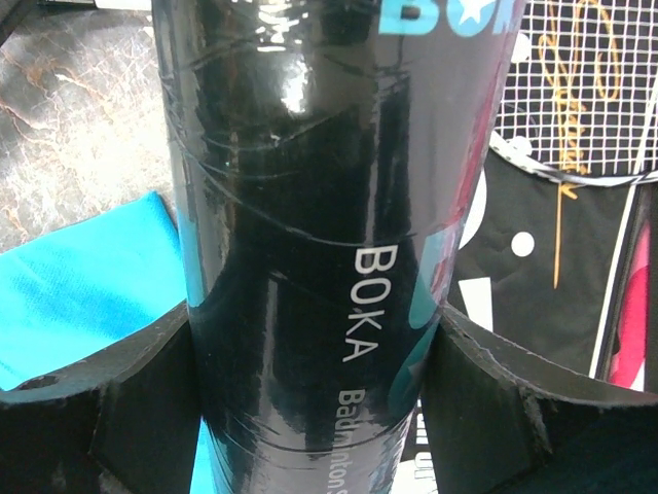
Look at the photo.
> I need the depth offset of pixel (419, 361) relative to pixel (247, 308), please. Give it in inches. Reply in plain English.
Pixel (419, 361) is 0.8 inches farther back.
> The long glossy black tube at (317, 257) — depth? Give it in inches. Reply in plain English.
Close to 2.9 inches.
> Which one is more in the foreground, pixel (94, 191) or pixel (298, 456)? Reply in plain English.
Pixel (298, 456) is in front.
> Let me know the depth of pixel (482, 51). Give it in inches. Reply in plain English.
Somewhere near 2.5 inches.
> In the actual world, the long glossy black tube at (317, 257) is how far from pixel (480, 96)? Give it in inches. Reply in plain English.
It's about 1.4 inches.
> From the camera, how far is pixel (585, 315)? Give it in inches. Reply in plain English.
Looks like 12.2 inches.
